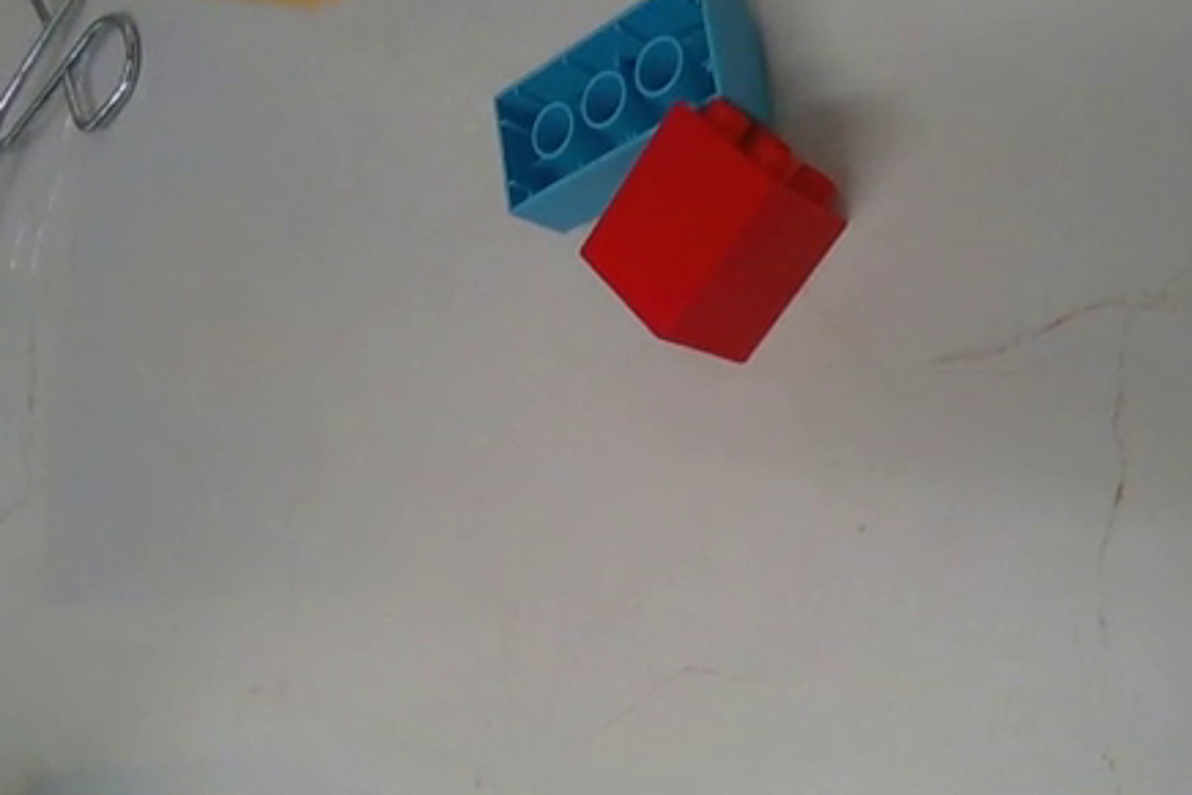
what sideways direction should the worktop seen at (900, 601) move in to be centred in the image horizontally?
Left.
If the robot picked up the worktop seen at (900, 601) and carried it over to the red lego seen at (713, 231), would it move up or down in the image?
Up.
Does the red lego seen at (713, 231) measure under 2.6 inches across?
Yes.
